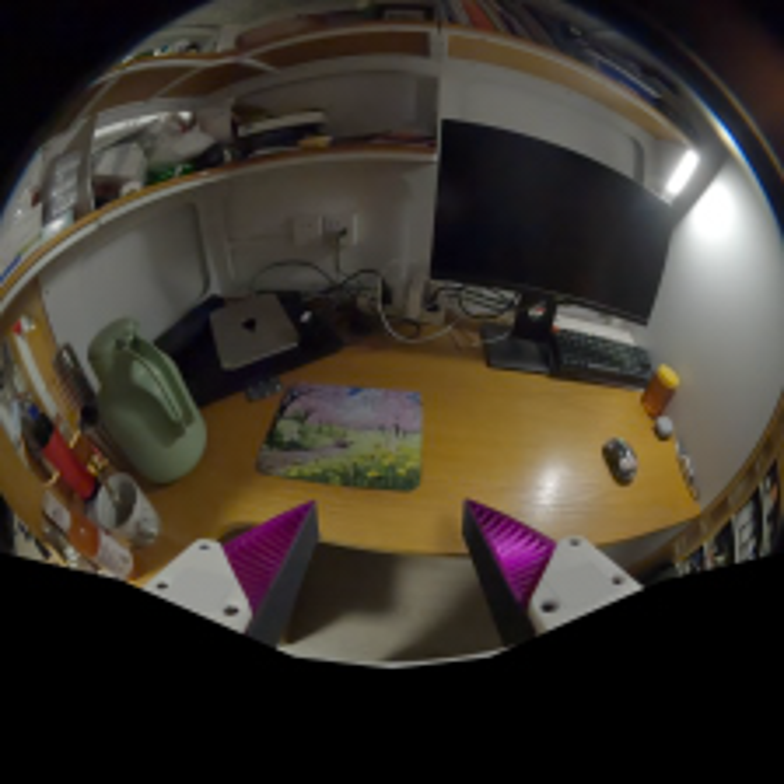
To end up at the keyboard at [579, 341], does the dark monitor have to move farther from the camera or closer to it?
Farther
Is the keyboard at [579, 341] located up or down from the dark monitor, as seen in the picture?
Down
Is the keyboard at [579, 341] a place that the small dark mouse reaches by moving closer to the camera or farther from the camera?
Farther
what sideways direction should the small dark mouse move in to be centred in the image horizontally?
Left
To reach the small dark mouse, which vertical direction in the picture must the keyboard at [579, 341] travel?
Down
